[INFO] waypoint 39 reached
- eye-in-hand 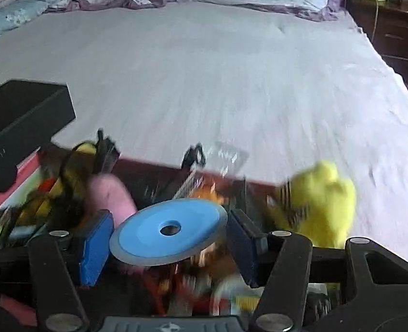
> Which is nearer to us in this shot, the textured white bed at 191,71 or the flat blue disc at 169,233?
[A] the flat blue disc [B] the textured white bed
A
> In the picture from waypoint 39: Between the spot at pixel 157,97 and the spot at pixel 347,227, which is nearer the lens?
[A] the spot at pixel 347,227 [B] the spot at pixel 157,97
A
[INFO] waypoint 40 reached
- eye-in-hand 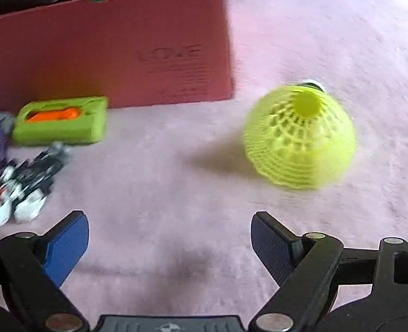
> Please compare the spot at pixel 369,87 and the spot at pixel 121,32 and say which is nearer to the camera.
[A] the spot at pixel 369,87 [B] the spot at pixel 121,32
B
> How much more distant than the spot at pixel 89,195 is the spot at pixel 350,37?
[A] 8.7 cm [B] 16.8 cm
A
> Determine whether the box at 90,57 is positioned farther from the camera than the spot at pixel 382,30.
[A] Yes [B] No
B
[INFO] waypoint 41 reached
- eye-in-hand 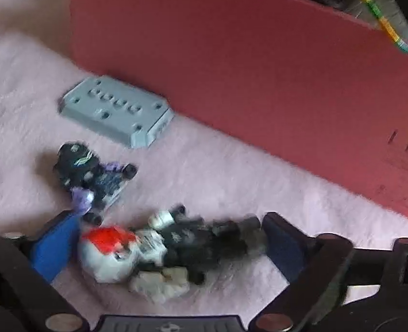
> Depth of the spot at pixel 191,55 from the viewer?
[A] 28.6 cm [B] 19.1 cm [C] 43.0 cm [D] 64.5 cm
B
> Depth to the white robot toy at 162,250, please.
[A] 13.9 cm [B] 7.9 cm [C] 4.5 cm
A
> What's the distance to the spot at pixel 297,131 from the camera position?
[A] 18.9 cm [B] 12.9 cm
A
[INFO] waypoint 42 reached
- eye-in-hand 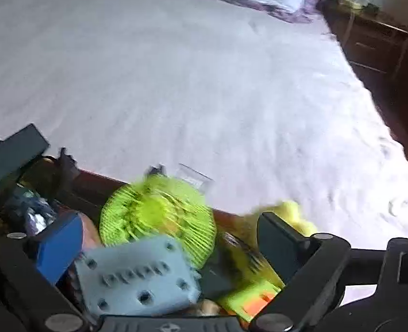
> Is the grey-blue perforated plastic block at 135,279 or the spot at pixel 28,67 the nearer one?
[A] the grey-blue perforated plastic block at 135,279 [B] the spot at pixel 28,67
A
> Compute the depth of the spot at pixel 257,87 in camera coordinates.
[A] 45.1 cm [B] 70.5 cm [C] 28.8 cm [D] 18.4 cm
B
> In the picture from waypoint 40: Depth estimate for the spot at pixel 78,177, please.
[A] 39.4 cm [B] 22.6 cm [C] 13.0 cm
B
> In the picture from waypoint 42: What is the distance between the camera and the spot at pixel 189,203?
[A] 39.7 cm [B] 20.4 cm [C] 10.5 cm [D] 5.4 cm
B
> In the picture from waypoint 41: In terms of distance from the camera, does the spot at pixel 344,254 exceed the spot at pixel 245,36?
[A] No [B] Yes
A
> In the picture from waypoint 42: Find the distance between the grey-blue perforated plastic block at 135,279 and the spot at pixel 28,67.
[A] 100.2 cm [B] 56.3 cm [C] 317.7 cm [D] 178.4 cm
B
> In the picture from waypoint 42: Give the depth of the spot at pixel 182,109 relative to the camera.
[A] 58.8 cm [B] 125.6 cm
A
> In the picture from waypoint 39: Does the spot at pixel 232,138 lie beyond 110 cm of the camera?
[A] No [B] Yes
A
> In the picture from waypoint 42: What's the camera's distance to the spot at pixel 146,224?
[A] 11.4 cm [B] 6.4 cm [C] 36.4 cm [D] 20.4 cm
D
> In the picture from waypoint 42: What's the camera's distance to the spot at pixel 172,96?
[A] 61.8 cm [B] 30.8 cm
A
